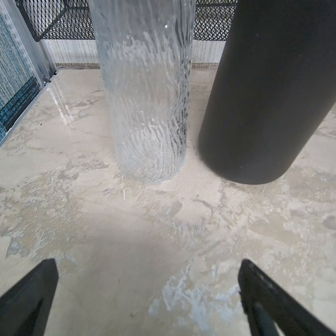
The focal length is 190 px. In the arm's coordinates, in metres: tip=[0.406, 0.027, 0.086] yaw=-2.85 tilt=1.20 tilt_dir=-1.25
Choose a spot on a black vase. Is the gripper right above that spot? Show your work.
Black vase: pixel (274, 93)
Where the gripper would land: (149, 297)
Gap right in the image ≈ 0.093 m
Gap up in the image ≈ 0.094 m
Image right, in the arm's axes = (cos(yaw), sin(yaw)) = (cos(-2.85), sin(-2.85)) = (-0.958, -0.287)
Image up, in the arm's axes = (-sin(yaw), cos(yaw)) = (0.287, -0.958)
Move = gap right · image right + gap up · image up = 0.093 · (-0.958, -0.287) + 0.094 · (0.287, -0.958) = (-0.062, -0.117) m
Target = tip + move = (0.406, 0.027) + (-0.062, -0.117) = (0.344, -0.090) m
Distance to move = √((-0.062)² + (-0.117)²) = 0.132 m
Lined up (within 0.02 m)? 0.132 ≥ 0.02, so no
